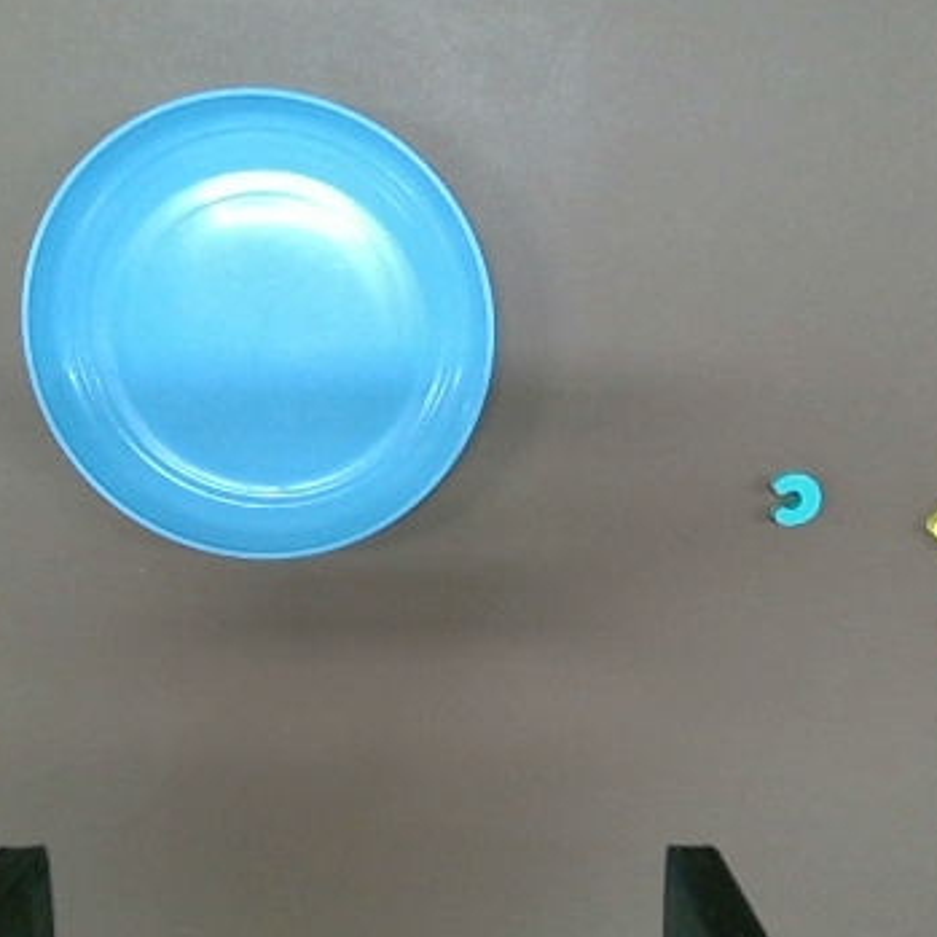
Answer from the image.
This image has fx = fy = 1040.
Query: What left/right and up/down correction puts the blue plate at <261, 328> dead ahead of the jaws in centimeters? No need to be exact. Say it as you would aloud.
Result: six centimetres left; ten centimetres up
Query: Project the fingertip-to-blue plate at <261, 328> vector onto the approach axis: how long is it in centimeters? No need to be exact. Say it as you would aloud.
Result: thirty centimetres
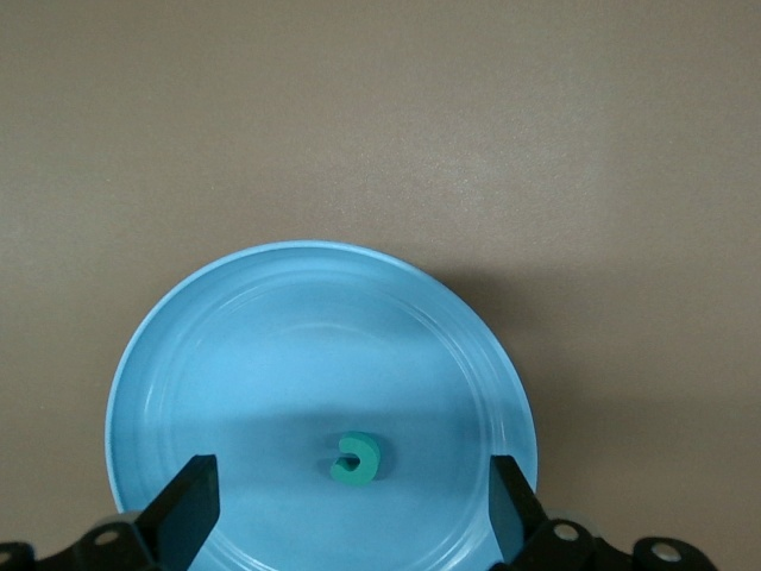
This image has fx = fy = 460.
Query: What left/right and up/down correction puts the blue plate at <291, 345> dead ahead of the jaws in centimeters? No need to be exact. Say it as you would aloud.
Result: three centimetres left; three centimetres up
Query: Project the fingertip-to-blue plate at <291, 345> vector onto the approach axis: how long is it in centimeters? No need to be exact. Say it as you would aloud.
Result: six centimetres
